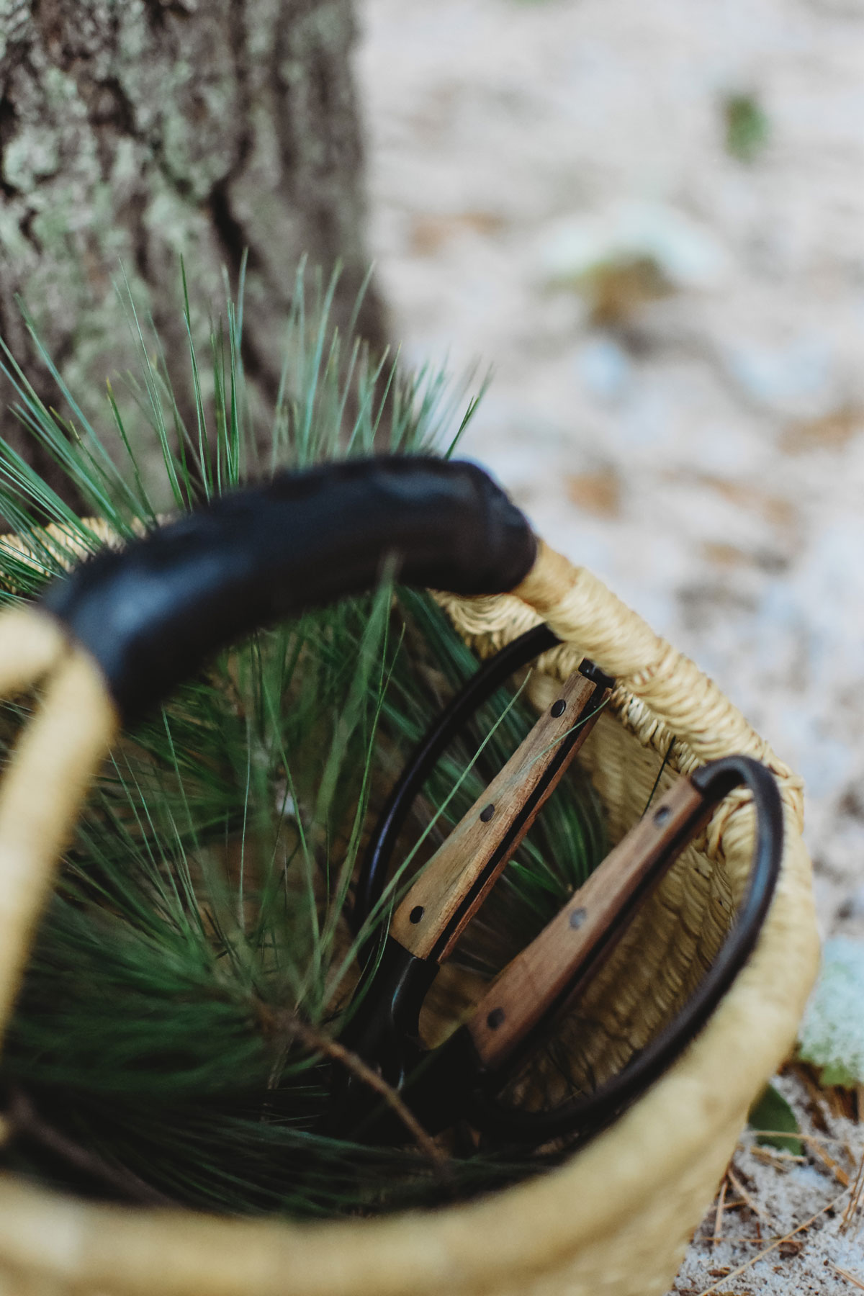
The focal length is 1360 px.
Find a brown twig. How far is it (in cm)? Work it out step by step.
Position in the image: (356, 1071)
Edges: (259, 1004), (448, 1159)
Apparent size = √((448 − 259)² + (1159 − 1004)²) = 244 px
True size ≈ 7.1 cm
Depth = focal length × true size / apparent size = 1360 × 7.1 / 244 = 39.6 cm
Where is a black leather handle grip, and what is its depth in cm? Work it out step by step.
Position in the image: (286, 561)
Edges: (69, 628), (508, 499)
Apparent size = √((508 − 69)² + (628 − 499)²) = 458 px
True size ≈ 11.9 cm
Depth = focal length × true size / apparent size = 1360 × 11.9 / 458 = 35.3 cm
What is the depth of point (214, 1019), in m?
0.42
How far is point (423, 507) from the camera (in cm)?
37.5
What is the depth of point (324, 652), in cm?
53.1
